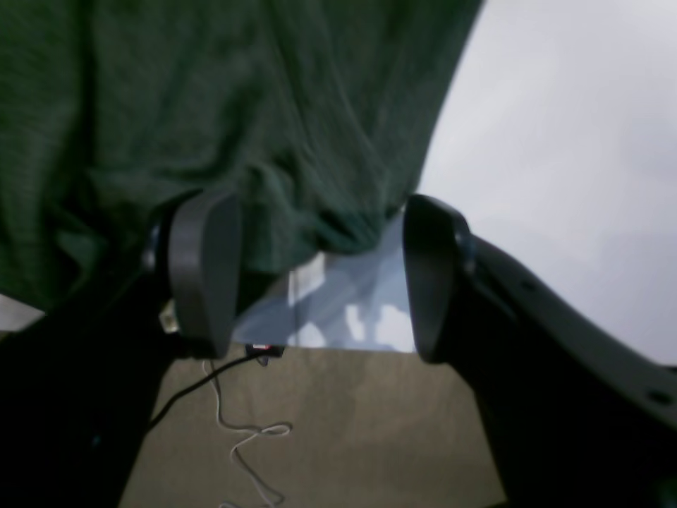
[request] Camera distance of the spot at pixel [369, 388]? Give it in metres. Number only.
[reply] 1.079
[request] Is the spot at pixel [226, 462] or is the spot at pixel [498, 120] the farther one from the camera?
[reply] spot at pixel [226, 462]
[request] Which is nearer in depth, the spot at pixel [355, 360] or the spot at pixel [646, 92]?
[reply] spot at pixel [646, 92]
